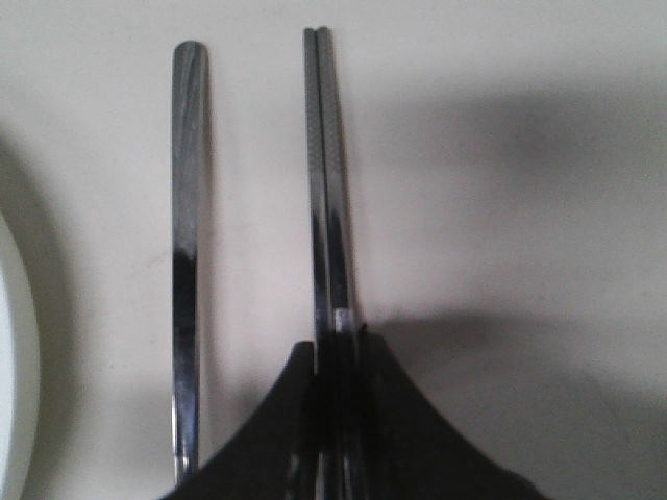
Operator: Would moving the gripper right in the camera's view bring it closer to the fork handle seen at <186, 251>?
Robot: no
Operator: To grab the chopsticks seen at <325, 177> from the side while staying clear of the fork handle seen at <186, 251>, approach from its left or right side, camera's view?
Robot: right
